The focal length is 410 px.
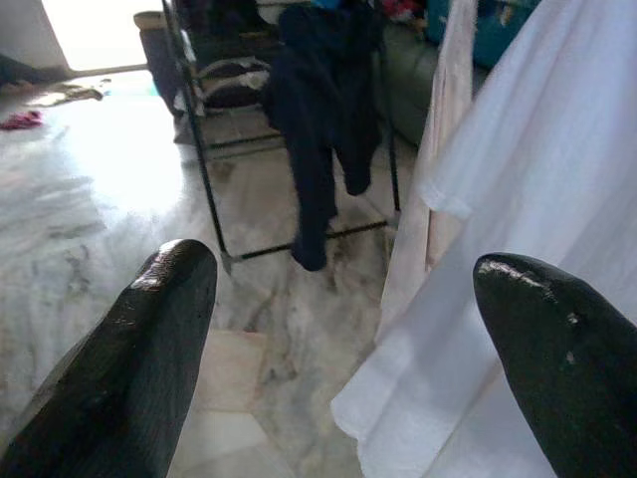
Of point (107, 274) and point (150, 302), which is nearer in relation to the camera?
point (150, 302)

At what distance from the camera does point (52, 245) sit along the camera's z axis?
1.238 m

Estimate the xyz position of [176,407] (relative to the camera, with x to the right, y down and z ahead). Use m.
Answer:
(-0.027, 0.032, 0.075)

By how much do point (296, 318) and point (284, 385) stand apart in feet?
0.597

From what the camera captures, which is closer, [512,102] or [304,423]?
[512,102]

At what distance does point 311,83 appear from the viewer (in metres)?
0.508

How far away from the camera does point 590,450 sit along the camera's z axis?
0.064m

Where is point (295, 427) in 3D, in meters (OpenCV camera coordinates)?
(-0.050, 0.381, 0.798)

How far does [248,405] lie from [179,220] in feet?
2.333

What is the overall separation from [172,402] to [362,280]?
1032 millimetres

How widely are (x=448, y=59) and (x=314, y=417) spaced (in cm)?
69.2

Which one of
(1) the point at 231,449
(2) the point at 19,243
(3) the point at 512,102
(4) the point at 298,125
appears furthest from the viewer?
(2) the point at 19,243

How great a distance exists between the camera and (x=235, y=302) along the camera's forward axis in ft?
3.425

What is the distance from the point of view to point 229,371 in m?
0.891

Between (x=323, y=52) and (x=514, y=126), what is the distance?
0.930 ft

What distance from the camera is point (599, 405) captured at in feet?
0.202

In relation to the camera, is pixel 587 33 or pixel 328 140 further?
pixel 328 140

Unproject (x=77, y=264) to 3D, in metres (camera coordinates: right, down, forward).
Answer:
(-0.713, 0.078, 1.167)

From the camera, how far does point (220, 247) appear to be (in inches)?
43.08

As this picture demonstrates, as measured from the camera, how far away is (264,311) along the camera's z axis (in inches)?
40.10

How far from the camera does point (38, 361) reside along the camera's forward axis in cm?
91.6

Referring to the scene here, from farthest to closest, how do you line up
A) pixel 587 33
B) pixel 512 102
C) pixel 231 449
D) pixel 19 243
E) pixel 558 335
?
pixel 19 243 → pixel 231 449 → pixel 512 102 → pixel 587 33 → pixel 558 335

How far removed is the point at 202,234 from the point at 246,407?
606 millimetres
